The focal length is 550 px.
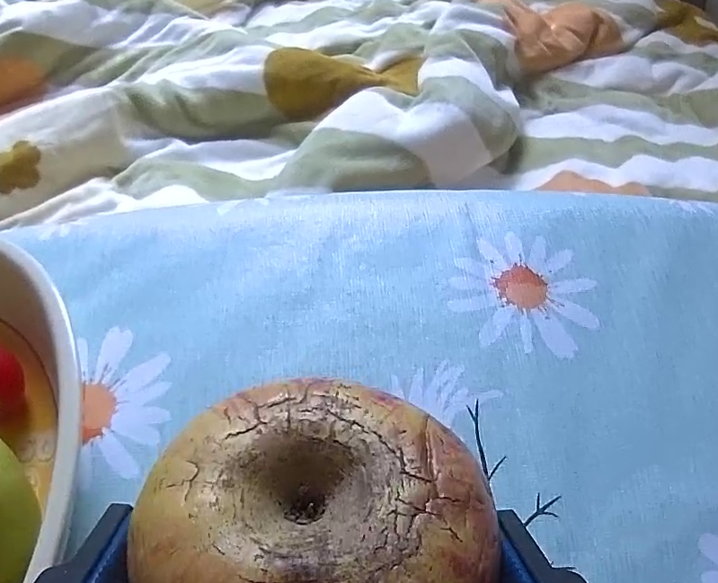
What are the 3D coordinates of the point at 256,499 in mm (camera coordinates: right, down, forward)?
(-17, 34, 85)

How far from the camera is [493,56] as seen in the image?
0.588 metres

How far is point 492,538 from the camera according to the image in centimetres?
8.8

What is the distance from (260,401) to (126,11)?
0.798 metres

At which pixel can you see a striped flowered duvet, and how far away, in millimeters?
(319, 74), 561 millimeters

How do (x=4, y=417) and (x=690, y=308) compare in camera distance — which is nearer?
(x=4, y=417)

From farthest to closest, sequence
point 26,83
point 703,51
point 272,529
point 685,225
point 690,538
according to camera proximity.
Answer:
1. point 703,51
2. point 26,83
3. point 685,225
4. point 690,538
5. point 272,529

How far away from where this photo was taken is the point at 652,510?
13.5cm

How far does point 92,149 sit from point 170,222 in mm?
409

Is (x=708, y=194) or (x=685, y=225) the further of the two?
(x=708, y=194)

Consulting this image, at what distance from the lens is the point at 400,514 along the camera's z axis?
3.22 inches

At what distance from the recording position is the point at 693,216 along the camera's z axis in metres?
0.214

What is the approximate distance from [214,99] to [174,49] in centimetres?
17.0

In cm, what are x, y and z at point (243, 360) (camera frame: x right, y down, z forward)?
(-3.6, 2.2, 17.3)

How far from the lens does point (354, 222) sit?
8.31 inches

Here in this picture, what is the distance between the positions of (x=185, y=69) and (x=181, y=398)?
1.810 feet

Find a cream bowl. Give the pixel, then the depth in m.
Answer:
[60,370], 0.129 m

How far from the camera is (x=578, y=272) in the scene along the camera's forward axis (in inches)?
7.58

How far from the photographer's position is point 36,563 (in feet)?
0.316
